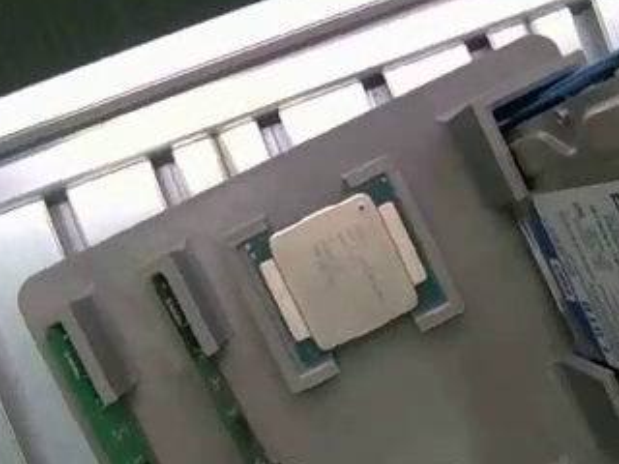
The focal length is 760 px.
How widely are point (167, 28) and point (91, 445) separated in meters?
0.939

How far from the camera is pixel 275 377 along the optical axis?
0.262 meters

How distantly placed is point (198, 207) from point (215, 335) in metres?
0.046

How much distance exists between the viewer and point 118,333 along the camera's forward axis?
263mm

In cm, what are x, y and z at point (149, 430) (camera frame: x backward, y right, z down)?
(-26.4, -5.5, 6.9)

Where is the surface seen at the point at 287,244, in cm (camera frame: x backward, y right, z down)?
(-25.0, -0.7, 0.4)

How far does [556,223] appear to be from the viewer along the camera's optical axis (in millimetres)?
219

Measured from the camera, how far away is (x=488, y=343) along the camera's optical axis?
262 millimetres

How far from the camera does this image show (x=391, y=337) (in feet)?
0.860

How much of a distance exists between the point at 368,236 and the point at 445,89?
60mm

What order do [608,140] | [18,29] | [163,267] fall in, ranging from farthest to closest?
1. [18,29]
2. [163,267]
3. [608,140]

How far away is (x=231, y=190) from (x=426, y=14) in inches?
3.68

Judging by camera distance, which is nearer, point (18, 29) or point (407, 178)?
point (407, 178)

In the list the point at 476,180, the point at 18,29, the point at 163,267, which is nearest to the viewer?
the point at 163,267

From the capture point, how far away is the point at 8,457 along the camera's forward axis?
0.889ft

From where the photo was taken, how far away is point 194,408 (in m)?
0.263

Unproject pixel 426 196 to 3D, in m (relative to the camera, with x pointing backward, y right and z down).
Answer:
(-0.263, 0.041, -0.012)

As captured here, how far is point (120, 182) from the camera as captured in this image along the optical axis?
0.271 metres

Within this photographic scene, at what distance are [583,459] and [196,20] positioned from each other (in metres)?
0.965

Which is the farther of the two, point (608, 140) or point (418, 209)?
point (418, 209)

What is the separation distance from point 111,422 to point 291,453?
0.062m

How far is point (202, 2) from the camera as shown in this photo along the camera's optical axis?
43.68 inches

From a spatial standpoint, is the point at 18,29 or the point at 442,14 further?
the point at 18,29
